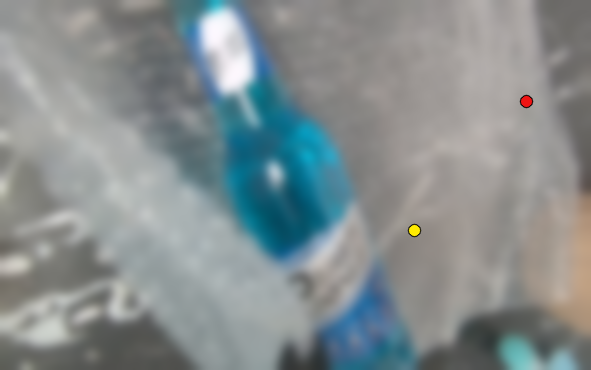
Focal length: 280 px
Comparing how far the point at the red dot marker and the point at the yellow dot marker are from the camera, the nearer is the point at the yellow dot marker.
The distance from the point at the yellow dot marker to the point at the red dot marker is 6.2 inches.
